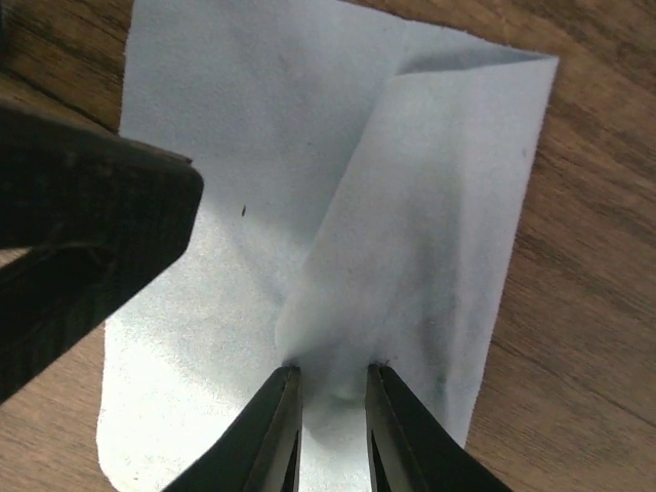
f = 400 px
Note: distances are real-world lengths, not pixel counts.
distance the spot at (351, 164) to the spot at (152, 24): 1.9 inches
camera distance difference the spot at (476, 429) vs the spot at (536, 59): 1.0 inches
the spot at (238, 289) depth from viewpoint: 3.6 inches
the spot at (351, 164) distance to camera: 3.2 inches
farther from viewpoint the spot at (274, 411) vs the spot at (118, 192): the spot at (274, 411)
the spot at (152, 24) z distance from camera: 3.0 inches
